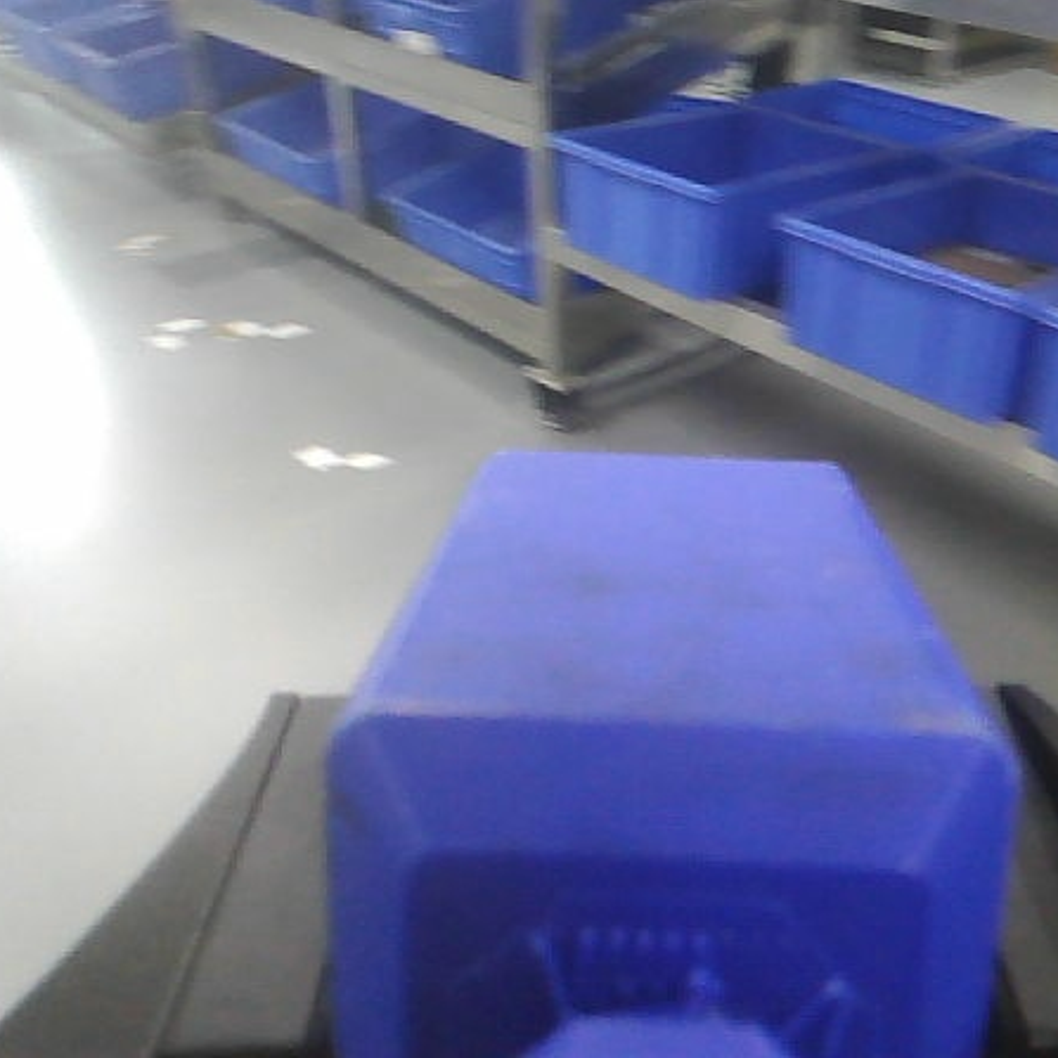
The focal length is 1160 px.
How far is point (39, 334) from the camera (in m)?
2.486
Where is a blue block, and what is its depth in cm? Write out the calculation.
Position in the image: (673, 763)
Endpoints: (330, 756), (1011, 756)
Apparent size = 1011 − 330 = 681 px
True size ≈ 4.6 cm
Depth = focal length × true size ÷ apparent size = 1160 × 4.6 ÷ 681 = 7.8 cm
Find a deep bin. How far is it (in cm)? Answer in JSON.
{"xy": [929, 330], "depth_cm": 141.9}
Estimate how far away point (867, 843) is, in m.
0.074
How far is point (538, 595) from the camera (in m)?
0.095
